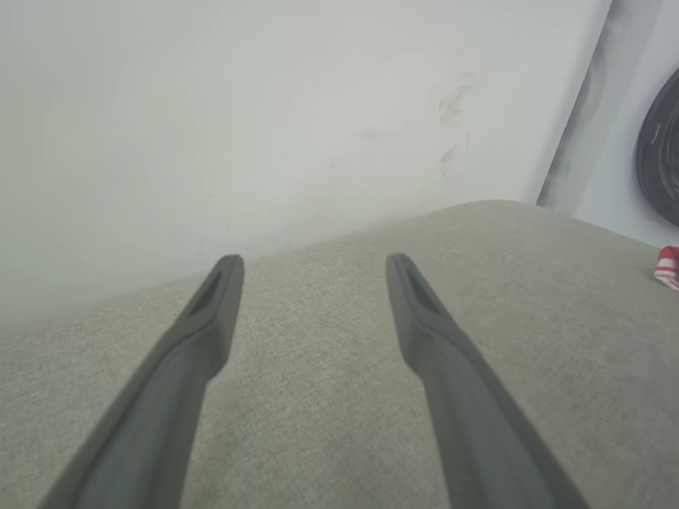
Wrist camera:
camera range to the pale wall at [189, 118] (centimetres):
37.5
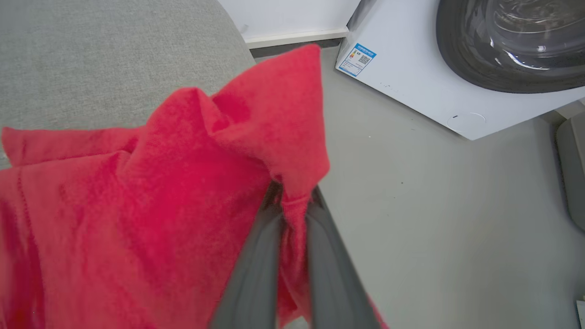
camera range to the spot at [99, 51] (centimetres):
19.3
